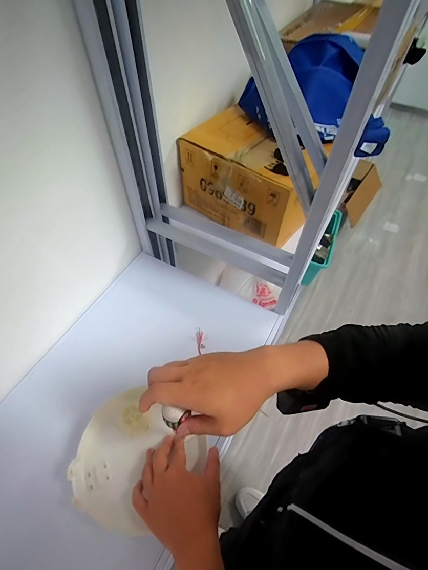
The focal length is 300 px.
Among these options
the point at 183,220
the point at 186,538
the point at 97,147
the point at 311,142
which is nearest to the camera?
the point at 186,538

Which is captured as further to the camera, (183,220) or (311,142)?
(183,220)

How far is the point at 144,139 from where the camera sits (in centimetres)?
59.2

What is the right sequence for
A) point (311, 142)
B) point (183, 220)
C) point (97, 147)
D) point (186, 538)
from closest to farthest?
point (186, 538), point (311, 142), point (97, 147), point (183, 220)

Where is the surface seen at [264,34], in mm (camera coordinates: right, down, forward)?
(61, -300, 354)

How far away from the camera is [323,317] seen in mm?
1964

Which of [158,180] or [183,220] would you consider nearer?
[158,180]

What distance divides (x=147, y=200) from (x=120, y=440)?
0.502 m

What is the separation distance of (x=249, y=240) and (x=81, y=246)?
0.384 metres

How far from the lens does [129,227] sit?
2.353ft

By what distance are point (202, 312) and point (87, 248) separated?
31.4 centimetres

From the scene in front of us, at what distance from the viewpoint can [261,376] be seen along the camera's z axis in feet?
1.084

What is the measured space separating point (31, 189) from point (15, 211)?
0.187 ft

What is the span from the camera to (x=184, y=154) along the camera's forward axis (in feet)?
2.517

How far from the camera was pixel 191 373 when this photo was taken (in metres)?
0.338

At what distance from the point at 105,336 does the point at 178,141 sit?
52.5cm

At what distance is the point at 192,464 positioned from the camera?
0.446m

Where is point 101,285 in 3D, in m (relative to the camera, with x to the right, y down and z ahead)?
(-0.285, 0.001, 0.746)

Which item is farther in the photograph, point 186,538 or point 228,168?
point 228,168

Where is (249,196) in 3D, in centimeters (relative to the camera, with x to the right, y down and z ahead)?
(8.4, -21.4, 71.3)

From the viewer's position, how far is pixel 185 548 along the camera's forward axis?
362 millimetres

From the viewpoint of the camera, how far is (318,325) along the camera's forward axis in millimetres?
1981

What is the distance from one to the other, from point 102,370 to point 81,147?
0.489 meters
